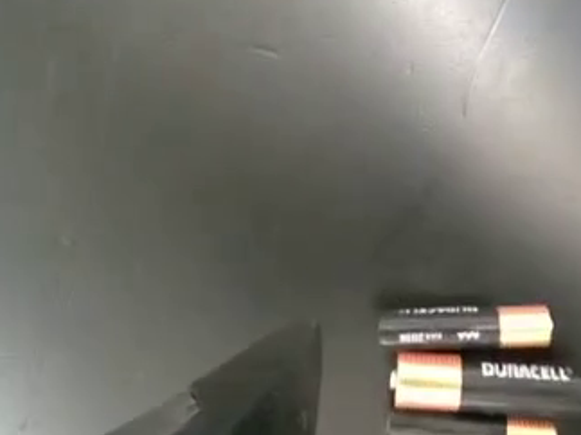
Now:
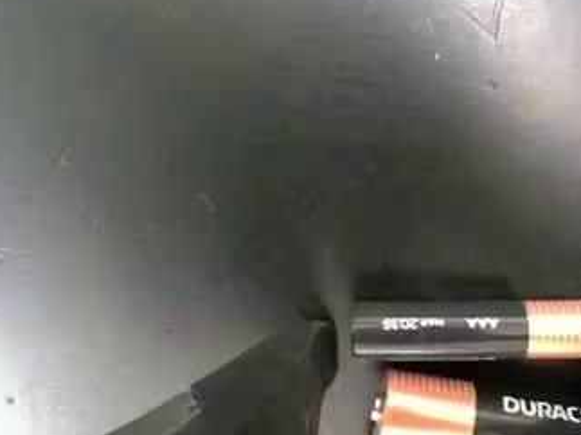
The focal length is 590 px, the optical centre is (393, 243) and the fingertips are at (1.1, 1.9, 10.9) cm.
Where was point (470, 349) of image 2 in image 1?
[459, 340]
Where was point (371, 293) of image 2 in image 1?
[386, 304]
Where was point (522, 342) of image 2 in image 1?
[496, 334]
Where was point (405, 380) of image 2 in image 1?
[412, 357]
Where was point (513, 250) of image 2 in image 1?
[486, 270]
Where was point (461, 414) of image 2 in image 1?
[452, 379]
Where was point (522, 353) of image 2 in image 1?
[497, 342]
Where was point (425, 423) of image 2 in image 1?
[428, 387]
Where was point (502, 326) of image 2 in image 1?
[481, 323]
